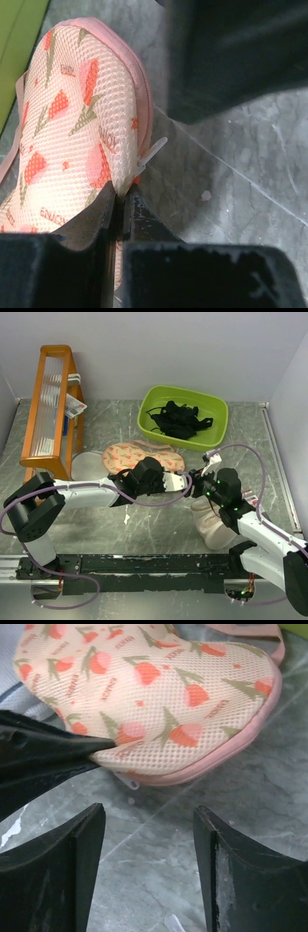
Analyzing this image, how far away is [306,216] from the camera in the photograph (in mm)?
177

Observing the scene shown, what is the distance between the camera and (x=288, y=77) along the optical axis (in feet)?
0.219

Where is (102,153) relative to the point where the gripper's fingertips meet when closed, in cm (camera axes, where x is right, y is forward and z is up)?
(-1.3, 0.3, 1.9)

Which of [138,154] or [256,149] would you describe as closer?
[138,154]

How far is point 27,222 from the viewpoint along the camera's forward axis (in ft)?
0.596

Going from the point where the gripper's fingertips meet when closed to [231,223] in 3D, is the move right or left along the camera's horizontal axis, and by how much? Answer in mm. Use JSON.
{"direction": "right", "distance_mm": 70}

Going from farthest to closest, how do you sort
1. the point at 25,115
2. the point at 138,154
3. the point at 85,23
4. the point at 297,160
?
the point at 25,115 → the point at 297,160 → the point at 85,23 → the point at 138,154

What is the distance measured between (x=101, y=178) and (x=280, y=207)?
0.117 m

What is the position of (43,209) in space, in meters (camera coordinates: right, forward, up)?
(-0.072, 0.174, -0.036)

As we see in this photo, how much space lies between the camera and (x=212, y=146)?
20.2cm

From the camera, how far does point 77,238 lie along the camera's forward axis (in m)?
0.074

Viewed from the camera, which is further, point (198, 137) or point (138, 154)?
point (198, 137)

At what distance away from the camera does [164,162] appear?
219 millimetres

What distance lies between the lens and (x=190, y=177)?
21.0 cm

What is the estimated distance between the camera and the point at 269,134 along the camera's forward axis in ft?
0.607

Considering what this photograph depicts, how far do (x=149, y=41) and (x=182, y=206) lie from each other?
0.436 ft

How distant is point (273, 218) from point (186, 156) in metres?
0.071

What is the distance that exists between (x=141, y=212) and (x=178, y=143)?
4.73 inches

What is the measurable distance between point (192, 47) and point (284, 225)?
6.39 inches

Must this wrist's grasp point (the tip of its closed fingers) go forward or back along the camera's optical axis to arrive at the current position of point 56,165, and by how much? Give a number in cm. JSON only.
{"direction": "forward", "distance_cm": 2.1}

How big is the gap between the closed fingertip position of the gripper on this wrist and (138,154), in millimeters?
29

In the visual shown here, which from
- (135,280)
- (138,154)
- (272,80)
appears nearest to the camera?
(135,280)

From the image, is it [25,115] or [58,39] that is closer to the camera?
[58,39]

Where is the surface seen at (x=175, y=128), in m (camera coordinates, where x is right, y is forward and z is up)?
(0.016, 0.214, 0.019)

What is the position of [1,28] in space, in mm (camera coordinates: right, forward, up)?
(-132, 230, 109)

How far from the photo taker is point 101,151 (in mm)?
152

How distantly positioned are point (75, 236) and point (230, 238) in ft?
0.486
